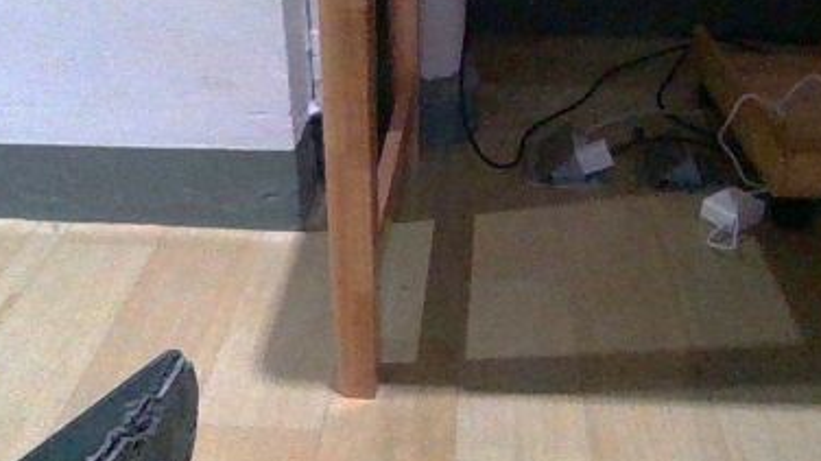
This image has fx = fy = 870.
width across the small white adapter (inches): 2.8
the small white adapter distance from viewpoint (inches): 41.7
